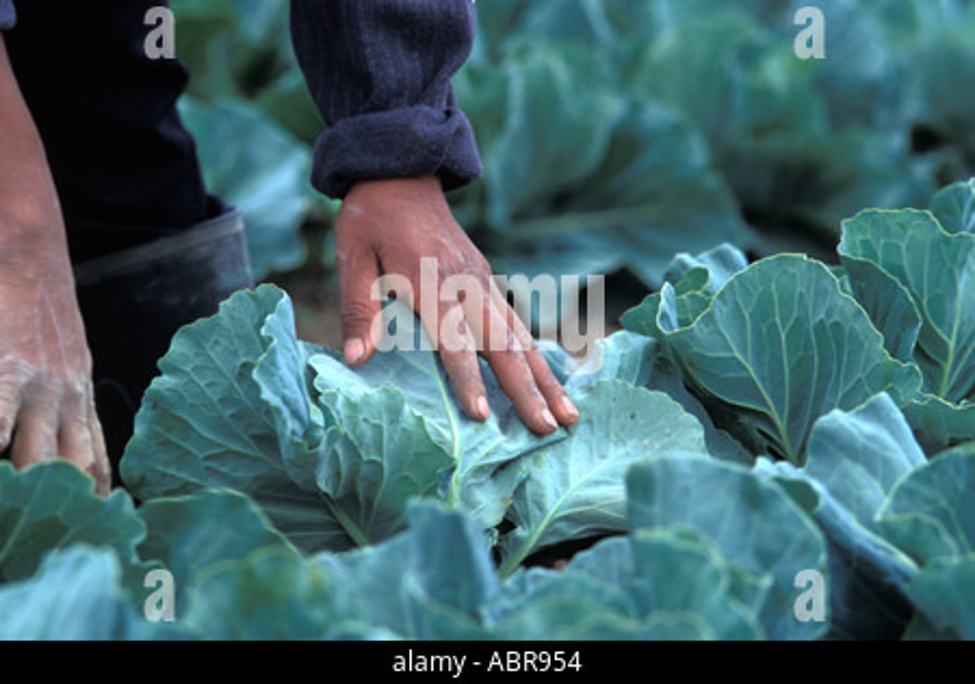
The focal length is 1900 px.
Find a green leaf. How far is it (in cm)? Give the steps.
Position in the image: (783, 349)
Edge pixels: (648, 323), (917, 382)
Span in the image = sqrt((917 - 648)^2 + (382 - 323)^2) = 275 px
Physical span: about 15.0 cm
Depth = focal length * physical span / span in the image = 1900 * 15.0 / 275 = 103.6 cm
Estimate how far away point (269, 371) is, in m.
0.982
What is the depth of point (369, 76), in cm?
110.1
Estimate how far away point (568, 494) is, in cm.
105.6
